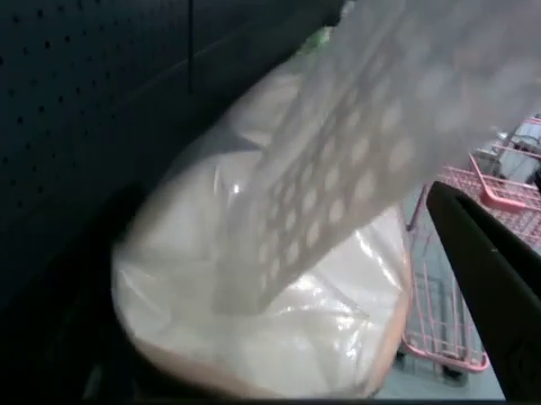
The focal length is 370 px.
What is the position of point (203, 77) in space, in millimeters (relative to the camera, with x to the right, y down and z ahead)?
(-114, -212, 632)

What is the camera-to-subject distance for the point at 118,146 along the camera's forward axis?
45.5cm

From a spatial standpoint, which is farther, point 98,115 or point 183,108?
point 183,108

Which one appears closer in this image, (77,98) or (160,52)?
(77,98)

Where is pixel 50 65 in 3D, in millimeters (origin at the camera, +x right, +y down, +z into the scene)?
(-195, -121, 327)

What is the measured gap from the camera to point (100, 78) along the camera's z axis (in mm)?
395

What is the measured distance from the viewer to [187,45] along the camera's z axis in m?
0.558

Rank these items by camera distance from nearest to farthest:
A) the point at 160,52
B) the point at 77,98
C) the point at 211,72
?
the point at 77,98, the point at 160,52, the point at 211,72

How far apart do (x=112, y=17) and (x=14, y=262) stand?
26.4 cm

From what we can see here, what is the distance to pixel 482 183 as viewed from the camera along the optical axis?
2.940 feet

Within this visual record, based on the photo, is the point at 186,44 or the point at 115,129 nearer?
the point at 115,129

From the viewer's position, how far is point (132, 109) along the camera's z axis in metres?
0.465

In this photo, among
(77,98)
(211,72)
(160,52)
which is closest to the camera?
(77,98)

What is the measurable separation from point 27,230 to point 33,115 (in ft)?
0.345

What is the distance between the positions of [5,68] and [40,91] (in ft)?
0.123

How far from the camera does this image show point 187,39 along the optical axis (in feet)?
1.819

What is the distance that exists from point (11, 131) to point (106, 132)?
0.420 feet

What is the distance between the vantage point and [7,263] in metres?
0.314

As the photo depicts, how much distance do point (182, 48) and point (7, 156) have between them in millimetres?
317

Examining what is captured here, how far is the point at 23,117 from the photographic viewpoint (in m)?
0.314

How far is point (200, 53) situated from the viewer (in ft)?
1.972

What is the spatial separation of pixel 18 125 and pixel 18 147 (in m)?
0.020

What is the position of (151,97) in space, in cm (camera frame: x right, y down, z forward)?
(-16.1, -14.2, 50.2)
